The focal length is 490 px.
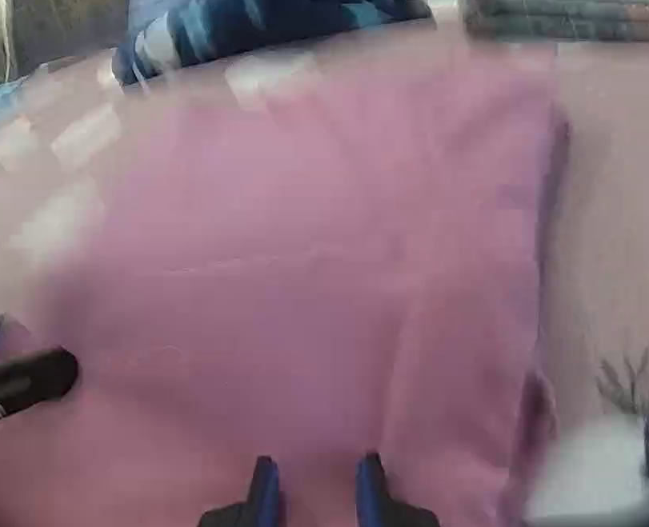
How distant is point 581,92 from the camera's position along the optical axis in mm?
233

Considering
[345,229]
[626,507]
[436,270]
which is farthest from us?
[345,229]

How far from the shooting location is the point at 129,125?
0.412 metres

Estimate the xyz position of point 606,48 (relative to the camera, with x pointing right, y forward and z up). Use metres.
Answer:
(0.185, 0.268, 0.152)

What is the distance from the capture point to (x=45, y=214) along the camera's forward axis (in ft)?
1.063

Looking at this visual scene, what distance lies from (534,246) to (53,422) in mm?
169

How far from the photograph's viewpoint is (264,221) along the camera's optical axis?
189mm

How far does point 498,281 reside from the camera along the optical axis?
132 millimetres

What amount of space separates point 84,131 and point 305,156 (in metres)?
0.369

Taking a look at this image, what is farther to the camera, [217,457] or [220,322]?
[220,322]

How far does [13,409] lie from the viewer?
0.449 ft

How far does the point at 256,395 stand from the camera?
0.135 meters

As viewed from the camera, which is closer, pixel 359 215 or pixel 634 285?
pixel 634 285

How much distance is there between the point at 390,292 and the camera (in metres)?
0.146

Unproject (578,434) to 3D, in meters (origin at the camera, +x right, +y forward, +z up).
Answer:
(0.067, 0.111, -0.042)

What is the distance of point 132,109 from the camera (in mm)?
455

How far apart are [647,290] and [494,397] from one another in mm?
70

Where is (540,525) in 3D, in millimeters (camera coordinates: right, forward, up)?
(53, 97, -61)

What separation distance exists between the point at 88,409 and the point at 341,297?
0.094 meters

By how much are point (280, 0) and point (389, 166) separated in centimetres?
25.7

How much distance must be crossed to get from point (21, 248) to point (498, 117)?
11.93 inches

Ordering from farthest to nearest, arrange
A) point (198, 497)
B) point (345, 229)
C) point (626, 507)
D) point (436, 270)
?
1. point (345, 229)
2. point (436, 270)
3. point (198, 497)
4. point (626, 507)
